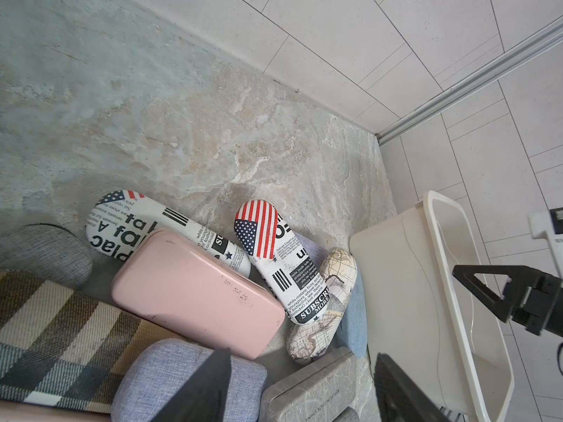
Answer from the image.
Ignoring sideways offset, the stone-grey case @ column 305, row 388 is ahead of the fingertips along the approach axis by 9.3 centimetres.
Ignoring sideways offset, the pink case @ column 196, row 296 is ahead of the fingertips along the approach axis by 10.3 centimetres.
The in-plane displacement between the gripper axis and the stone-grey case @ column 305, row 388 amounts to 0.1 centimetres to the right and 18.4 centimetres down.
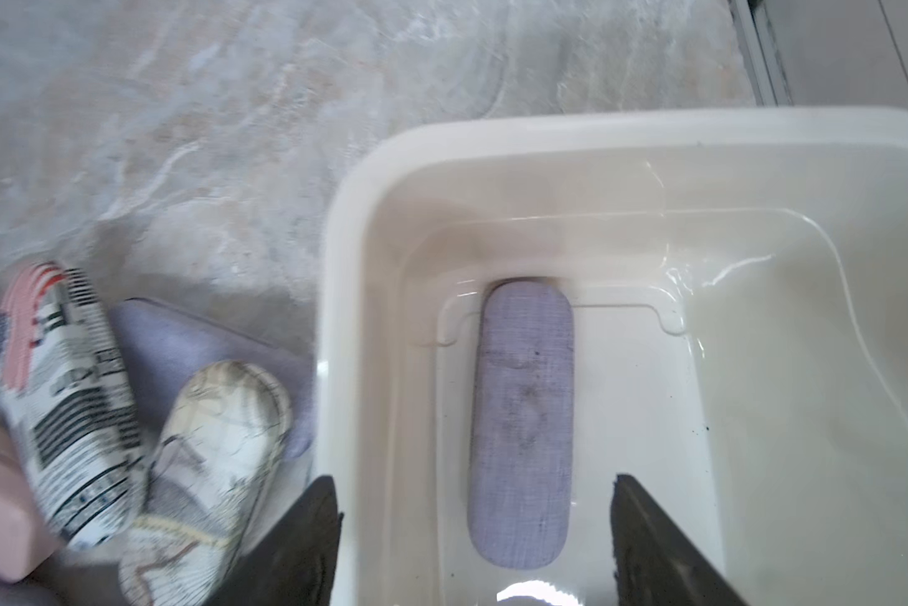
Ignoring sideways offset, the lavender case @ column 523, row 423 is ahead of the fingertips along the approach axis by 12.2 centimetres.
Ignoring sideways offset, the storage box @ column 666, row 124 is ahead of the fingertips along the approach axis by 8.9 centimetres.
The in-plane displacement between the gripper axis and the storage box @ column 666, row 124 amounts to 6.8 centimetres to the right and 6.0 centimetres up.
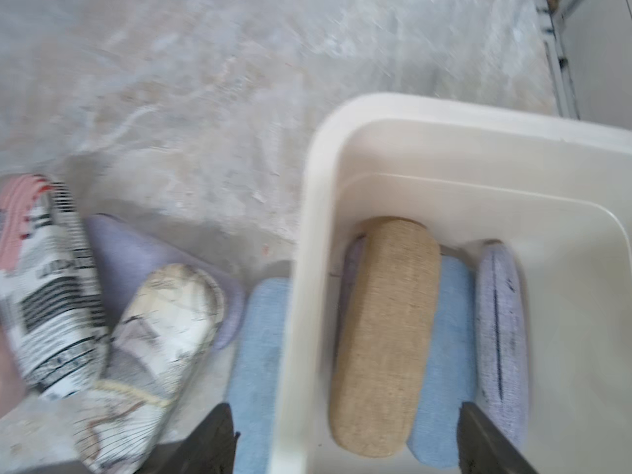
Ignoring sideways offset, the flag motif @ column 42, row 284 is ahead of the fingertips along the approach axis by 12.3 centimetres.
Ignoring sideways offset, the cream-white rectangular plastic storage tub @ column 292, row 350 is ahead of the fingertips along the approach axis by 3.3 centimetres.
